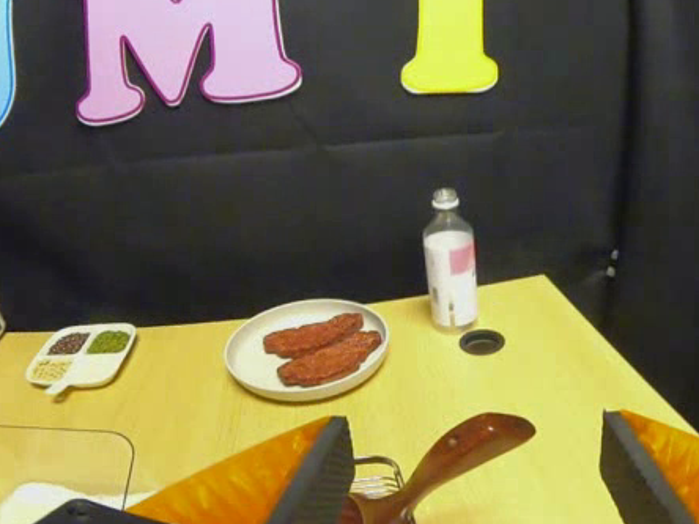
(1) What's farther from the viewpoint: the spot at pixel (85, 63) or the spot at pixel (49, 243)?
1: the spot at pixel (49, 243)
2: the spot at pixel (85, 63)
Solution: 1: the spot at pixel (49, 243)
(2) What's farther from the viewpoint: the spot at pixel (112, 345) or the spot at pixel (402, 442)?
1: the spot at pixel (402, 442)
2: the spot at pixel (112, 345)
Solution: 2: the spot at pixel (112, 345)
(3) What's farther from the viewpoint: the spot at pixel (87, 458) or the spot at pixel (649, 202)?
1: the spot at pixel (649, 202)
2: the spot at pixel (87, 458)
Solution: 1: the spot at pixel (649, 202)
